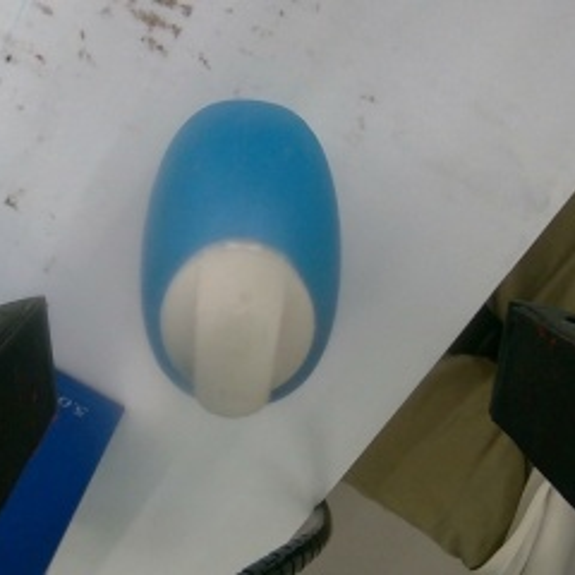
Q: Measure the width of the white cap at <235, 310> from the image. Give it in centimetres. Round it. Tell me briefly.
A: The white cap at <235, 310> measures 3 cm across.
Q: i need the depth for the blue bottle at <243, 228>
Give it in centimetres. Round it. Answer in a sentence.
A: Relative to the camera, the blue bottle at <243, 228> sits at a depth of 12 cm.
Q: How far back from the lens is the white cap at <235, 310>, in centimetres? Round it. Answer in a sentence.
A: From the viewpoint of this photo, the white cap at <235, 310> is 10 cm away.
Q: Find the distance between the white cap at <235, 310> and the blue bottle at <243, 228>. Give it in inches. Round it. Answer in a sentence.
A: The distance separating the white cap at <235, 310> and the blue bottle at <243, 228> is roughly 1 in.
